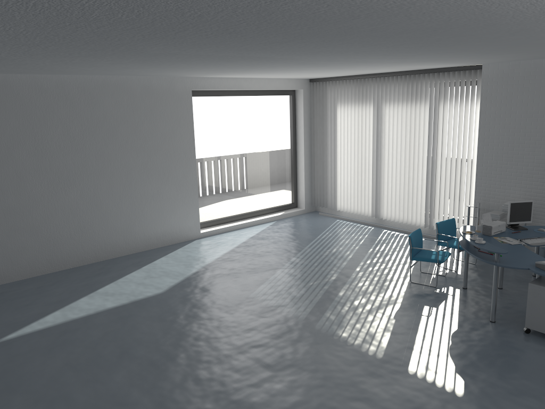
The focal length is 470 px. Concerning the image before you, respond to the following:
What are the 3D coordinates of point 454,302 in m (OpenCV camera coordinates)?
(2.41, 1.30, 6.26)

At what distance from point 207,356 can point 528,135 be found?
607 centimetres

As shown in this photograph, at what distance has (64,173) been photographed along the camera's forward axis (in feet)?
25.6

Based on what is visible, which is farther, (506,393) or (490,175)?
(490,175)

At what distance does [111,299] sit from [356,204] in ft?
19.5

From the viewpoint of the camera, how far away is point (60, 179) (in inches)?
306

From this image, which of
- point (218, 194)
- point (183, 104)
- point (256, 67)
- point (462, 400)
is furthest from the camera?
point (218, 194)

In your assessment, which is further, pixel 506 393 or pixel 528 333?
pixel 528 333

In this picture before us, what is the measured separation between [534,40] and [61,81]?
6659mm

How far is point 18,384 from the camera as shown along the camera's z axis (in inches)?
184

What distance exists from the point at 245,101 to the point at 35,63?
5316 mm

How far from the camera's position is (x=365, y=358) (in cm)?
497

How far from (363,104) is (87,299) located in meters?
6.66

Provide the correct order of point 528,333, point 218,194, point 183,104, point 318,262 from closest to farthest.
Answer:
point 528,333, point 318,262, point 183,104, point 218,194

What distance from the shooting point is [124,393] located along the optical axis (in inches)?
176

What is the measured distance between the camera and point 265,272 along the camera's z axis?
25.0 feet

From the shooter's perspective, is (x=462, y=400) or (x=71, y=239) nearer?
(x=462, y=400)

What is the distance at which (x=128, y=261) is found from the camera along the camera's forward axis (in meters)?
8.34

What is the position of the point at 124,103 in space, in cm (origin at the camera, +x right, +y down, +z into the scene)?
(-259, -178, 829)

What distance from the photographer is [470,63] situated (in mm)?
7732

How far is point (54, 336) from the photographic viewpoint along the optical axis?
223 inches

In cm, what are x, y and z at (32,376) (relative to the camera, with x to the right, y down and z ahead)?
(-245, 175, 482)

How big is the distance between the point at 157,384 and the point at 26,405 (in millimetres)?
1168
